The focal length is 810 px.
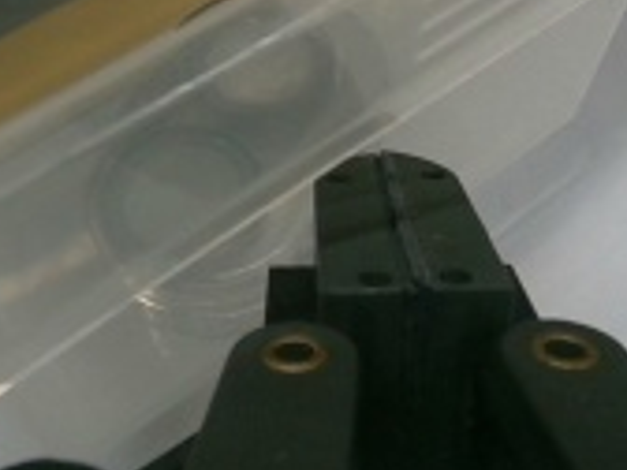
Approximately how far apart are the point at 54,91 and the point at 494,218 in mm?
95

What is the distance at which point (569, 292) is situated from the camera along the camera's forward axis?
162mm

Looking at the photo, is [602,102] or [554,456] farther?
[602,102]

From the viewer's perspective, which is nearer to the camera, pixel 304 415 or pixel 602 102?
pixel 304 415

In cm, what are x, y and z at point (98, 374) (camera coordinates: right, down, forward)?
(-3.8, 2.4, 14.4)

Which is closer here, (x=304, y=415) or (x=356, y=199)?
(x=304, y=415)

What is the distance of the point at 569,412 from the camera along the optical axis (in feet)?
0.212

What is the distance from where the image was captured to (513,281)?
82 mm

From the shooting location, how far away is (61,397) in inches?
5.58

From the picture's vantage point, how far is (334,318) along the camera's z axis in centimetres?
7.9

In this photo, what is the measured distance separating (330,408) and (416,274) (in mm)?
20

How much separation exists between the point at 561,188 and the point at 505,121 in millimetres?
19

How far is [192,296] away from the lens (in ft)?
0.500

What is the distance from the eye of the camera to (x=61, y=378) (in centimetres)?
14.1

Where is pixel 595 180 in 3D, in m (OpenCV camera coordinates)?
(0.061, -0.012, 0.174)

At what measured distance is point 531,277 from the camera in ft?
0.537

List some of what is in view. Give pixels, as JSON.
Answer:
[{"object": "clear drawer", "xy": [139, 35]}]

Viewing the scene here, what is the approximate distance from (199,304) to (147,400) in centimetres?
2.0
